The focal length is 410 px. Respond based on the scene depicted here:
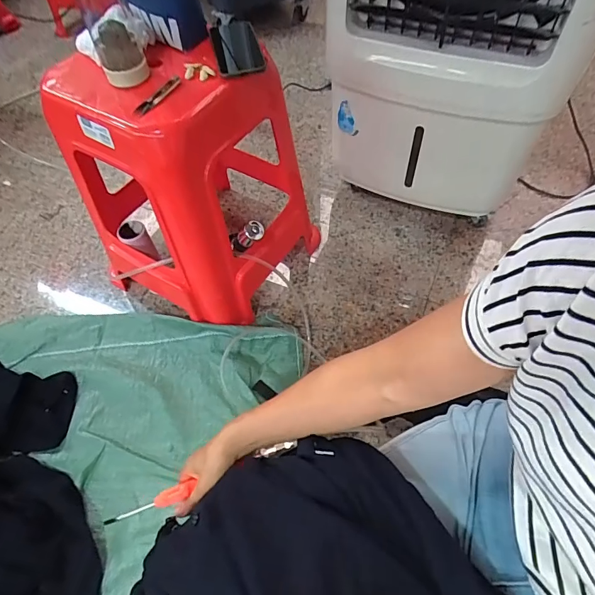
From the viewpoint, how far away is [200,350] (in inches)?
36.28

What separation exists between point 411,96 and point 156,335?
75.1cm

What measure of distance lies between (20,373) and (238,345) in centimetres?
49.2

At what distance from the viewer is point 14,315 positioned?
1008mm

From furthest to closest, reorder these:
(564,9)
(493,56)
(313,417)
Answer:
(493,56)
(564,9)
(313,417)

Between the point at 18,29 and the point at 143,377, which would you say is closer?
the point at 143,377

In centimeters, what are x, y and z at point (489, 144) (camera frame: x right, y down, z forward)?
(40.8, -32.5, 87.4)

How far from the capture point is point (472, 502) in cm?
41.4

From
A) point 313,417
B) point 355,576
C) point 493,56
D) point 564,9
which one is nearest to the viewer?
point 355,576

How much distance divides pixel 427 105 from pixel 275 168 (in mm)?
366

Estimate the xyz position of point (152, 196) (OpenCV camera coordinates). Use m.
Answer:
(-0.240, -0.167, 0.681)

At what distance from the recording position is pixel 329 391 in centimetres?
41.9

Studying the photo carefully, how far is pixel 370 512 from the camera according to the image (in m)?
0.364

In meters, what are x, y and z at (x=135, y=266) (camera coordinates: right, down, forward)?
(-0.347, -0.065, 0.880)

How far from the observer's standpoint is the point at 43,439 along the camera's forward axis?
2.718 feet

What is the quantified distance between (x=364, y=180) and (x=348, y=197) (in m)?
0.105

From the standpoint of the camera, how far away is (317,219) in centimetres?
114.9

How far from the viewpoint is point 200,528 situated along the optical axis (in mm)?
382

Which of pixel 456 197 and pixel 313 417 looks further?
pixel 456 197

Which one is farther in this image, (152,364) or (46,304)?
(46,304)

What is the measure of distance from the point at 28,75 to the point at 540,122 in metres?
1.784

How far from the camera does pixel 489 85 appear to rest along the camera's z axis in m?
0.756

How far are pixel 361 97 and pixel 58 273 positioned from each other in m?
0.862
